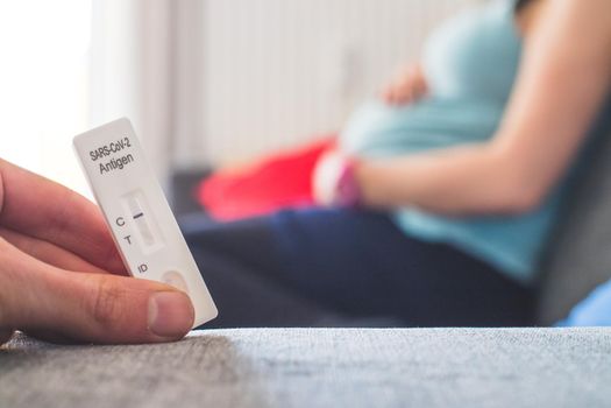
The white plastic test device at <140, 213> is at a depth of 37.2 cm.
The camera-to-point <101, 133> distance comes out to 37.0 cm.
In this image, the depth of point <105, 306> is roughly 35.9 cm.
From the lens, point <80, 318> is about 35.8 cm away.
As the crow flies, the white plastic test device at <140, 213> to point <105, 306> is 3.2 cm.
